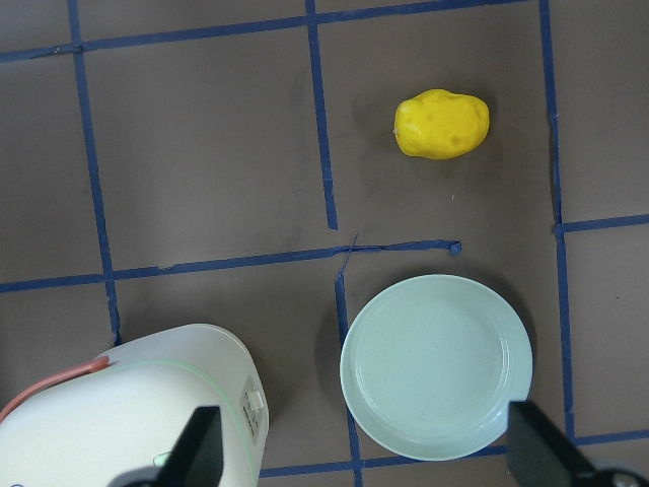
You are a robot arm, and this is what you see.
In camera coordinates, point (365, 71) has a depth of 0.483 meters.
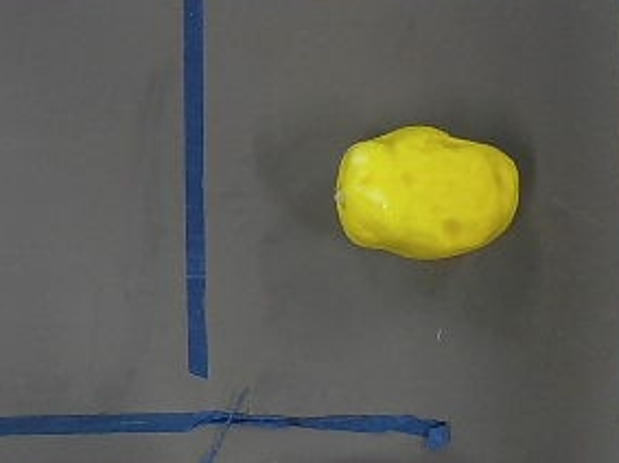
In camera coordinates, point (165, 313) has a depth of 0.529 meters.
